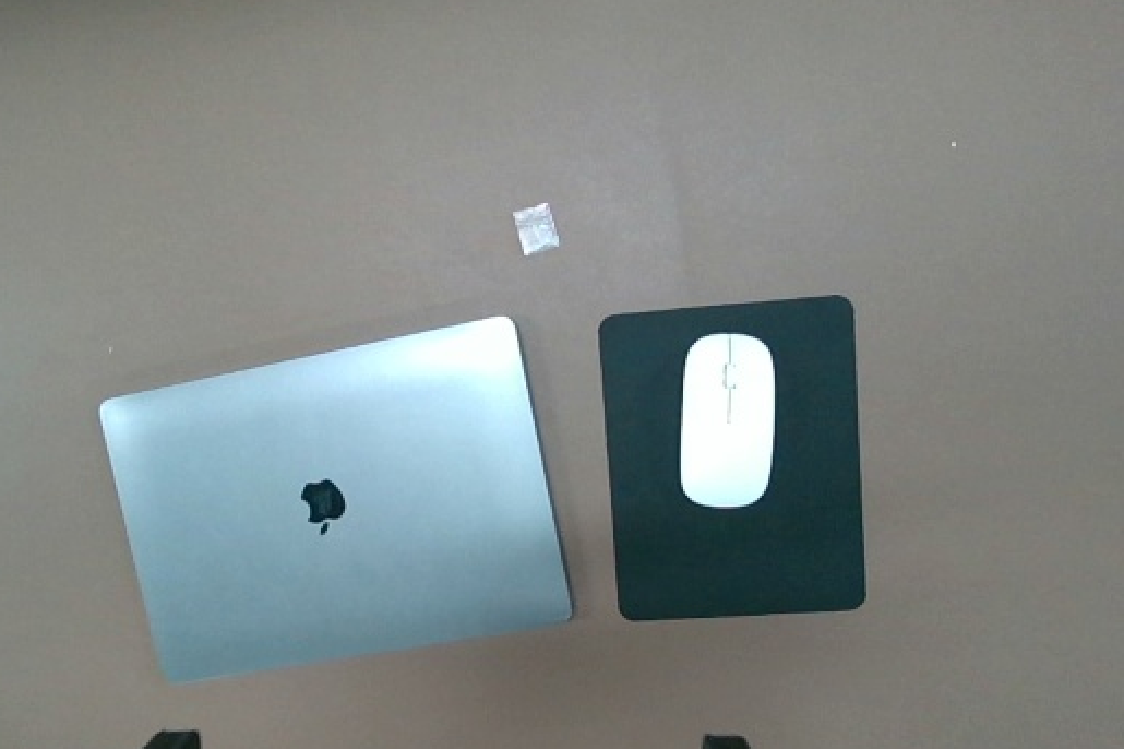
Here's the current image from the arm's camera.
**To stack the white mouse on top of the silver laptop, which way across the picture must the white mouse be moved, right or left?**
left

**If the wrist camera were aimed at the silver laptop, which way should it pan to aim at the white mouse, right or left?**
right

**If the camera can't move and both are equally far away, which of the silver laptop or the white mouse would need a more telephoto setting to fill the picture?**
the white mouse

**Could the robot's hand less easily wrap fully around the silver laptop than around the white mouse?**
yes

